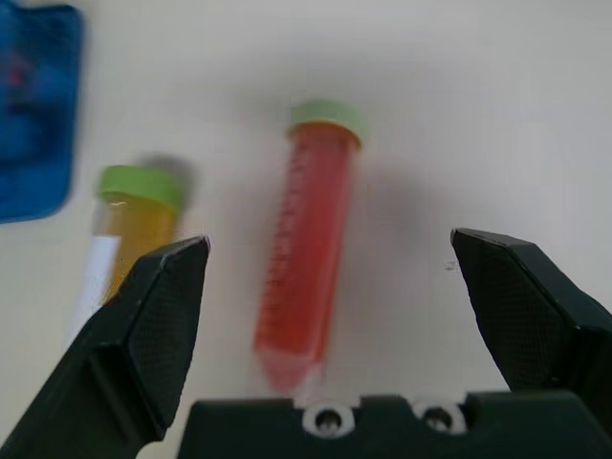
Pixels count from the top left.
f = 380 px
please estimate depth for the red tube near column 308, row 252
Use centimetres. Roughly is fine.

15 cm

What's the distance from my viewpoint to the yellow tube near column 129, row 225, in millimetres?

161 mm

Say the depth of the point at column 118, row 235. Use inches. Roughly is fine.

6 in

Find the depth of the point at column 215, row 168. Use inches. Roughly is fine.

7 in

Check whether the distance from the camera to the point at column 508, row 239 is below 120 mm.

yes

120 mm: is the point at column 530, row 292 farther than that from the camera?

no

